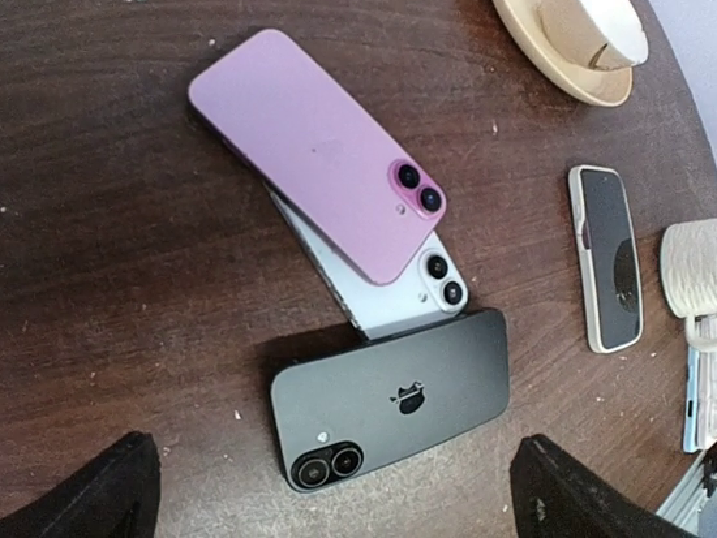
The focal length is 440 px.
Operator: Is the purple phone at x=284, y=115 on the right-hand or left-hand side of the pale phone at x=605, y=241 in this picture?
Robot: left
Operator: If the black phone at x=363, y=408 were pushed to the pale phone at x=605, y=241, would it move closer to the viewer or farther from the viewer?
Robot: farther
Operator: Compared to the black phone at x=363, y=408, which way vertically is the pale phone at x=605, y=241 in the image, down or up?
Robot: up
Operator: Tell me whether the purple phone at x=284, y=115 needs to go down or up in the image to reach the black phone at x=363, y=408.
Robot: down
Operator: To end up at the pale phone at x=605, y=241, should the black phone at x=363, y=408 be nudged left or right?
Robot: right
